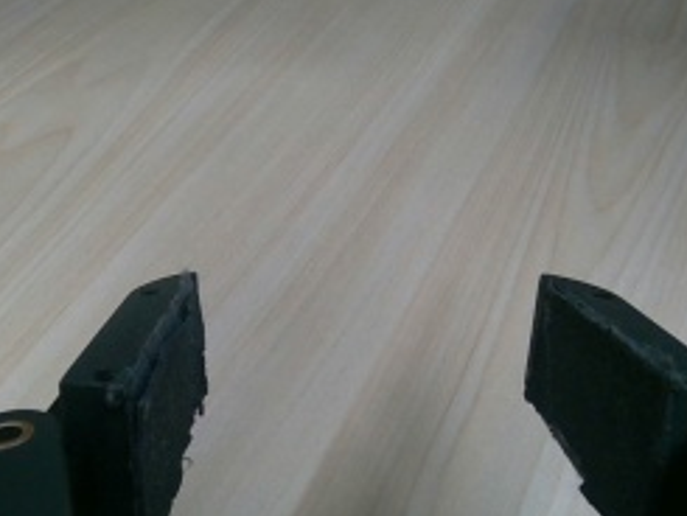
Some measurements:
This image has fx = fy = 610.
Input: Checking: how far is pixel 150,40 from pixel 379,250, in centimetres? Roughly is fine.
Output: Roughly 13 cm.
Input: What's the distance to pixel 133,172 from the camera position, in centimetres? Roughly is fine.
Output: It's 20 cm away.
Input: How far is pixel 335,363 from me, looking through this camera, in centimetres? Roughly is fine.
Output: The camera is 16 cm from pixel 335,363.
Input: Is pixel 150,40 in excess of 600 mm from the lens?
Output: no
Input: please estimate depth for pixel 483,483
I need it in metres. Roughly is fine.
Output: 0.15 m or so.
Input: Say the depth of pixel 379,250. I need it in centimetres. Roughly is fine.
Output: Looks like 18 cm.
